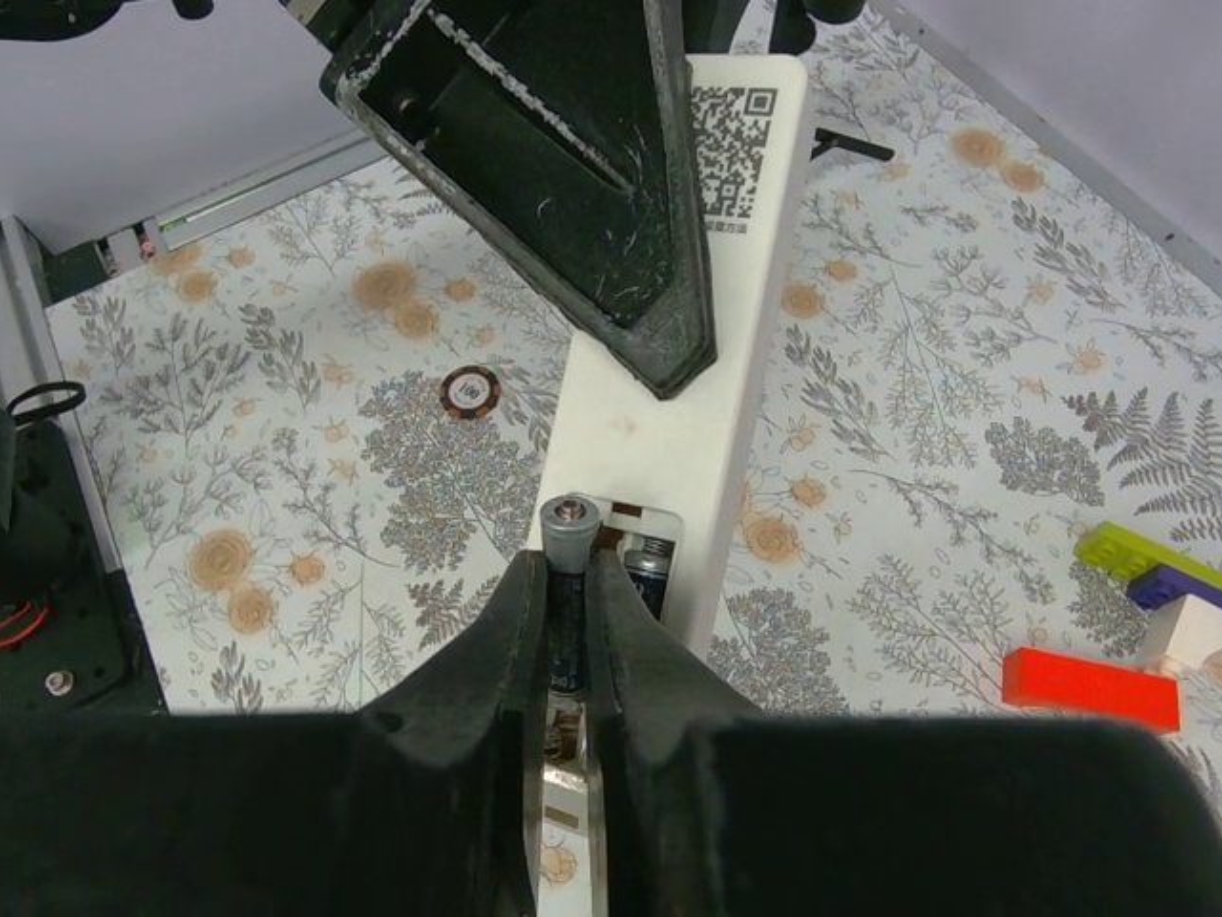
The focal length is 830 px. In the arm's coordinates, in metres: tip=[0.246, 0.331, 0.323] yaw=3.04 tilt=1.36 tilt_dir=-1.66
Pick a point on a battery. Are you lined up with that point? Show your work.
Battery: pixel (573, 526)
Where the gripper would land, going straight down: (566, 569)
Offset right in the image ≈ 0.003 m
Offset up in the image ≈ 0.001 m
Image right, in the arm's axes = (cos(yaw), sin(yaw)) = (cos(3.04), sin(3.04)) = (-0.995, 0.101)
Image up, in the arm's axes = (-sin(yaw), cos(yaw)) = (-0.101, -0.995)
Move = offset right × image right + offset up × image up = 0.003 × (-0.995, 0.101) + 0.001 × (-0.101, -0.995) = (-0.003, -0.001) m
Goal = tip + move = (0.246, 0.331) + (-0.003, -0.001) = (0.243, 0.330) m
Distance to move = √((-0.003)² + (-0.001)²) = 0.003 m
Lined up (within 0.02 m)? 0.003 < 0.02, so yes
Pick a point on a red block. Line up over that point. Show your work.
Red block: pixel (1091, 688)
Where the gripper would land, going straight down: (566, 569)
Offset right in the image ≈ 0.242 m
Offset up in the image ≈ 0.040 m, after correcting for the viewing angle (in raw pixels, the point is below the landing spot)
Image right, in the arm's axes = (cos(yaw), sin(yaw)) = (cos(3.04), sin(3.04)) = (-0.995, 0.101)
Image up, in the arm's axes = (-sin(yaw), cos(yaw)) = (-0.101, -0.995)
Move = offset right × image right + offset up × image up = 0.242 × (-0.995, 0.101) + 0.040 × (-0.101, -0.995) = (-0.245, -0.015) m
Goal = tip + move = (0.246, 0.331) + (-0.245, -0.015) = (0.001, 0.316) m
Distance to move = √((-0.245)² + (-0.015)²) = 0.245 m
Lined up before moving (within 0.02 m)? 0.245 ≥ 0.02, so no
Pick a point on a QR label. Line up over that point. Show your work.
QR label: pixel (728, 153)
Where the gripper would land, going straight down: (566, 569)
Offset right in the image ≈ 0.033 m
Offset up in the image ≈ 0.068 m
Image right, in the arm's axes = (cos(yaw), sin(yaw)) = (cos(3.04), sin(3.04)) = (-0.995, 0.101)
Image up, in the arm's axes = (-sin(yaw), cos(yaw)) = (-0.101, -0.995)
Move = offset right × image right + offset up × image up = 0.033 × (-0.995, 0.101) + 0.068 × (-0.101, -0.995) = (-0.040, -0.064) m
Goal = tip + move = (0.246, 0.331) + (-0.040, -0.064) = (0.206, 0.267) m
Distance to move = √((-0.040)² + (-0.064)²) = 0.075 m
Lined up before moving (within 0.02 m)? 0.075 ≥ 0.02, so no
